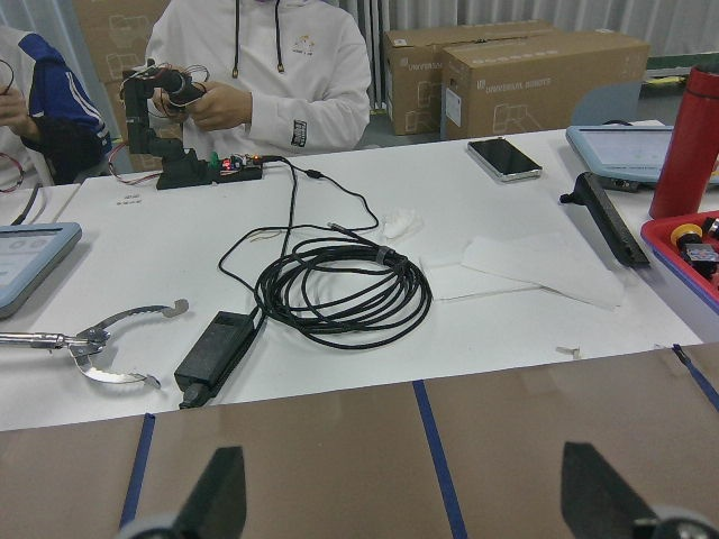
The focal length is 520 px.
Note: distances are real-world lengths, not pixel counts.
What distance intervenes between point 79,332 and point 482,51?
7.934ft

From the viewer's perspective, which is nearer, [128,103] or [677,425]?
[677,425]

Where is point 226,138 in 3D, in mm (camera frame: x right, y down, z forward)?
(-304, -294, 1173)

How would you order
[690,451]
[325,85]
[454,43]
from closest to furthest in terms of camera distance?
[690,451], [325,85], [454,43]

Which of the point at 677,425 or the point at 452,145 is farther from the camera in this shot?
the point at 452,145

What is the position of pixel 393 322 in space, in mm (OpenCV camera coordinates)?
(39, 66, 642)

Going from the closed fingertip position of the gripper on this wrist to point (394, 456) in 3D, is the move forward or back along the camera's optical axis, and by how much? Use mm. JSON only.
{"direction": "forward", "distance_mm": 252}

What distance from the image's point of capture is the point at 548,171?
94.0 centimetres

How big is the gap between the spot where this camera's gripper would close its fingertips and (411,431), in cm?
28.2

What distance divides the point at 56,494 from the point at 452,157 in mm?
833

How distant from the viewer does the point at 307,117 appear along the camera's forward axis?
3.929 ft

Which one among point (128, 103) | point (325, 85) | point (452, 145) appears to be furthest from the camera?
point (325, 85)

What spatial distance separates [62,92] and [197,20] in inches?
16.15

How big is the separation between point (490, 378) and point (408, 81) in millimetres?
2566

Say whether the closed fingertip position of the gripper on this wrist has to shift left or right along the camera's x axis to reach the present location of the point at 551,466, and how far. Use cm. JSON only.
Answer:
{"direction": "right", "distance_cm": 13.2}

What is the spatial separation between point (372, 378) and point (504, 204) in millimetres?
421

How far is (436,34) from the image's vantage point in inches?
113.49

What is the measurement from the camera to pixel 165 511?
0.387m

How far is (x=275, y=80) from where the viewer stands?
1215mm

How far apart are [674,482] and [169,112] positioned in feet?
3.323

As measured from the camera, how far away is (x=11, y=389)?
597 mm

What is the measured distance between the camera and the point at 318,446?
0.424 meters

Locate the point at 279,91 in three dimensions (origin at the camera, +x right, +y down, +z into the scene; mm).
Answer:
(-193, -417, 1224)

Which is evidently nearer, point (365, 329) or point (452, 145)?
point (365, 329)

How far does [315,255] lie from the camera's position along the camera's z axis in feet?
2.479

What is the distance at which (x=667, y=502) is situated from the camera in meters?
0.369

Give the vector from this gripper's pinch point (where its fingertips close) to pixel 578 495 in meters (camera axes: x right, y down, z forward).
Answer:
(0.044, 0.001, -0.026)
